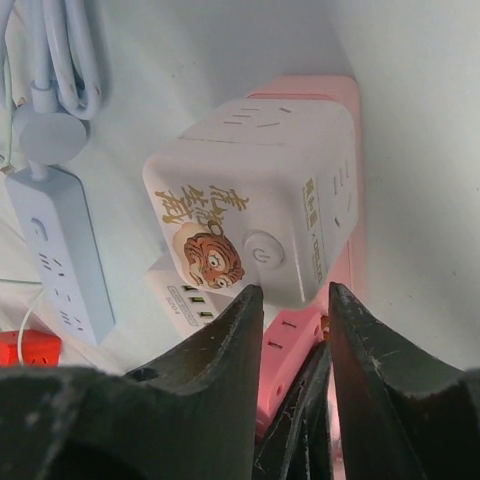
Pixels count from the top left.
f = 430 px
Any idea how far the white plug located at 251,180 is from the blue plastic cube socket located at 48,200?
217 mm.

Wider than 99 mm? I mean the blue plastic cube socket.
No.

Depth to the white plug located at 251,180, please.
120 mm.

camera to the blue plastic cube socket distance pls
278 mm.

